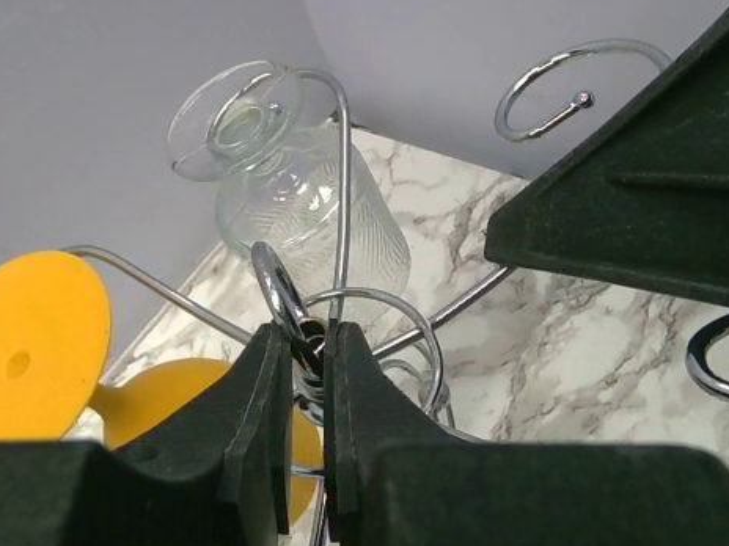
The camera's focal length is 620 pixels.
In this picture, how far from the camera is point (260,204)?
About 22.8cm
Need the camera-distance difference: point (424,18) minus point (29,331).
About 38.1cm
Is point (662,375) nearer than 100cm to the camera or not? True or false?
True
